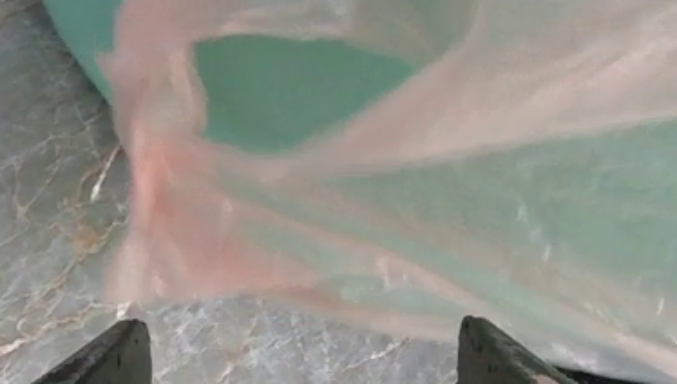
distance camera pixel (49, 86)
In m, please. Approximately 0.235 m.
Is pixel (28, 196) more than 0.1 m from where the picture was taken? Yes.
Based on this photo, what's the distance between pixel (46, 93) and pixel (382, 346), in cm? Approximately 20.1 cm.
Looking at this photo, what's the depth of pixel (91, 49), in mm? Approximately 228 mm.
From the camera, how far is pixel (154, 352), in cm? Approximately 26.8 cm.
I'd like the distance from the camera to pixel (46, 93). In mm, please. Approximately 235 mm.
